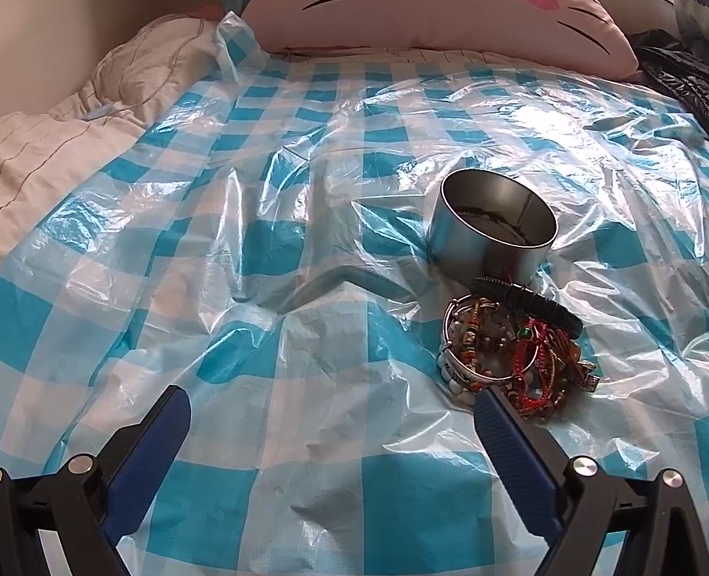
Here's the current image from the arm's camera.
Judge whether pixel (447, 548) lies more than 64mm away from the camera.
Yes.
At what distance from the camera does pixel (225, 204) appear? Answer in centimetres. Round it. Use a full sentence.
Pixel (225, 204) appears at a camera distance of 32cm.
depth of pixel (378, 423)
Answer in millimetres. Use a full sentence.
Measured from the camera, pixel (378, 423) is 161mm away.
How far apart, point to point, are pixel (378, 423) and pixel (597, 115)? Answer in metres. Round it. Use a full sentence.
The distance of pixel (378, 423) from pixel (597, 115) is about 0.73m.
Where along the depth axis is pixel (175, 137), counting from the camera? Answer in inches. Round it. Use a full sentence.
The camera sees pixel (175, 137) at a depth of 16in.
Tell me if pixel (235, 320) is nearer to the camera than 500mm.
Yes.
